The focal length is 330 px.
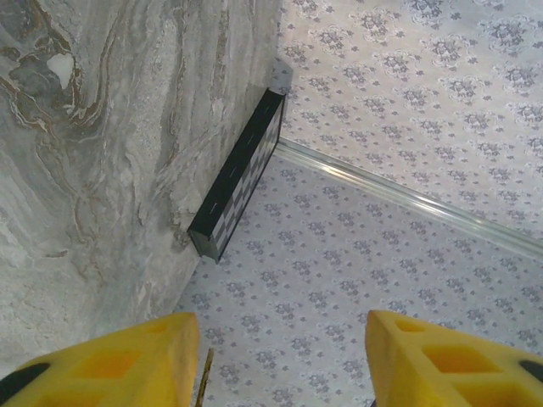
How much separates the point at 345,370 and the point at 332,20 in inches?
28.96

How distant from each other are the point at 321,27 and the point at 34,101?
21.53 inches

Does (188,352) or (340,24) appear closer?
(188,352)

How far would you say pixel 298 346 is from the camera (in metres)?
0.775

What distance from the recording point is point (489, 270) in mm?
891

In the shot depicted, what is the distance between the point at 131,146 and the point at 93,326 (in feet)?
0.726

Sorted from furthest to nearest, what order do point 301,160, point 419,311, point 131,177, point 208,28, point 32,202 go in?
point 301,160, point 419,311, point 208,28, point 131,177, point 32,202

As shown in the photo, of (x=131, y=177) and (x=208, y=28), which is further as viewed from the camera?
(x=208, y=28)

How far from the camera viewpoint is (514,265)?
0.903 metres

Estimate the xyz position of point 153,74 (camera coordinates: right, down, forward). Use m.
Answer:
(-0.109, -0.117, 0.297)

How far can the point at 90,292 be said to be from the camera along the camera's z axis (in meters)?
0.344

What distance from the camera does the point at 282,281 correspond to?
2.729ft

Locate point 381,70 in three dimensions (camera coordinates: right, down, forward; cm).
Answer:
(20.6, -26.0, 64.5)

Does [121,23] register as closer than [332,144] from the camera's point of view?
Yes

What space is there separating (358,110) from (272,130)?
7.94 inches

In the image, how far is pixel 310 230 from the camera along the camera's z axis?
892mm

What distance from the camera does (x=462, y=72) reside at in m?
0.583

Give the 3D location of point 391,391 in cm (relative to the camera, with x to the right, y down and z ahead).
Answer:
(2.5, 4.0, 7.0)

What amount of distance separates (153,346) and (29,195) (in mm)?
205

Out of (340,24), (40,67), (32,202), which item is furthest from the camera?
(340,24)

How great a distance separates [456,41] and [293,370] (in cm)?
72.7

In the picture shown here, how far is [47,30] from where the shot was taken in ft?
0.607

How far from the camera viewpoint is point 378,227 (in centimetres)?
91.3
